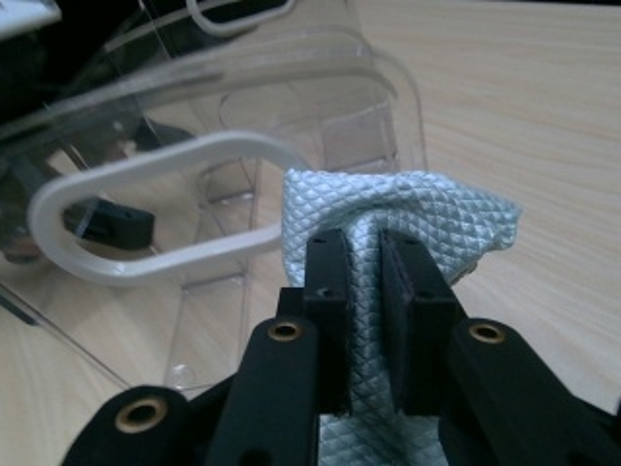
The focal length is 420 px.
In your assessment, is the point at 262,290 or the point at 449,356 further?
the point at 262,290

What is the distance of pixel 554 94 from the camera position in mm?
312

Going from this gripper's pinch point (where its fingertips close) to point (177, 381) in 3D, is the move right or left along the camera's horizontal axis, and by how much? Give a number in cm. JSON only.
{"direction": "left", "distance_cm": 8.0}

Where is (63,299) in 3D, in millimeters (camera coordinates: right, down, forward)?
(-170, 46, 293)

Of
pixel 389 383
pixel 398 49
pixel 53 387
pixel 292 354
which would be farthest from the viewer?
pixel 398 49

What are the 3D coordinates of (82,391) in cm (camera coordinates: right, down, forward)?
(-12.5, 8.7, 23.2)

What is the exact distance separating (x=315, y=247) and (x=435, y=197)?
0.105 feet

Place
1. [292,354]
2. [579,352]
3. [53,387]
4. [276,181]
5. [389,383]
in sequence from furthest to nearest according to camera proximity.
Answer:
[276,181] → [53,387] → [579,352] → [389,383] → [292,354]

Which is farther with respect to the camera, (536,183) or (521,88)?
(521,88)

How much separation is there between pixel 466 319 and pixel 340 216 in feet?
0.142

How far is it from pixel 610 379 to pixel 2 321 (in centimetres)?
35.6

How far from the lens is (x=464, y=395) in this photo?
0.066 metres

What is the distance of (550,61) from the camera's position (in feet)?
1.139

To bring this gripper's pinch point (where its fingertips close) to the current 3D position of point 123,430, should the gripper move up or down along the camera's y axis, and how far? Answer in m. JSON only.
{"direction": "down", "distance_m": 0.018}

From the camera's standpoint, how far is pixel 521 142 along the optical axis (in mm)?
283

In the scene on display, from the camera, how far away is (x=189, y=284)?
269 millimetres

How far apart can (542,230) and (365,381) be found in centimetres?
18.2

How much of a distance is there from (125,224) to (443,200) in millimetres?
165

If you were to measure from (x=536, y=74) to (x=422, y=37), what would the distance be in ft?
0.489

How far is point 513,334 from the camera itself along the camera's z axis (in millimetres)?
66

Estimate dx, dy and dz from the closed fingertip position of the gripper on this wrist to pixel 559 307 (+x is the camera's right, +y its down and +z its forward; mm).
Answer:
(105, 28, 80)

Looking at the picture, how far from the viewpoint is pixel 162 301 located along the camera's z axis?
26.5 cm

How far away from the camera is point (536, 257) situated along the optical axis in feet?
0.707

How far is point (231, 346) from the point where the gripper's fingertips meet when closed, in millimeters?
138

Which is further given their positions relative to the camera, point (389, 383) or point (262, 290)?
point (262, 290)

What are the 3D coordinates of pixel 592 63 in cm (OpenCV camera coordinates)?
(22.5, -13.5, 32.8)

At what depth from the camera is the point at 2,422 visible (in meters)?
0.232
